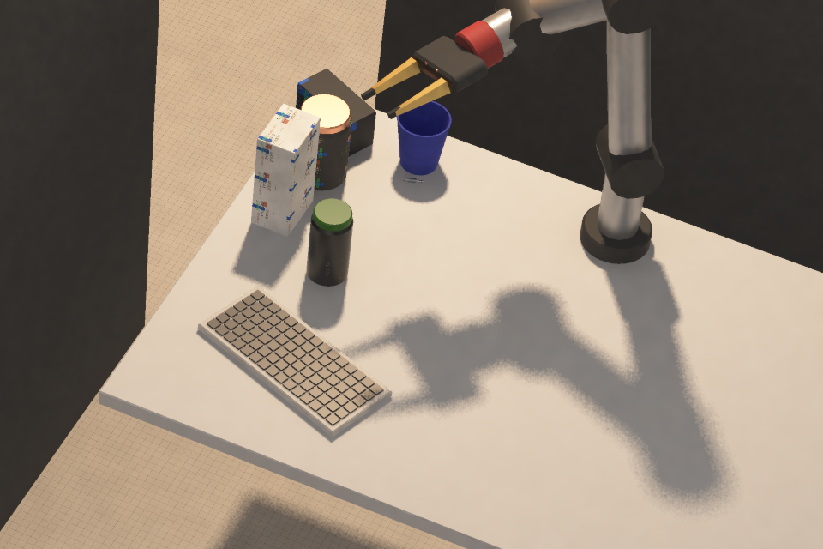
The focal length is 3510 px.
is the camera less than 8.4 meters away from the keyboard at x=295, y=360 yes
What's the camera's distance to the surface at x=529, y=467? Somewhere near 5.36 meters.
camera to the cup at x=423, y=137 distance pls Roughly 5.70 meters from the viewpoint.
distance camera the jar at x=329, y=243 Roughly 5.51 meters from the viewpoint.
the depth at the surface at x=750, y=88? About 5.97 meters.
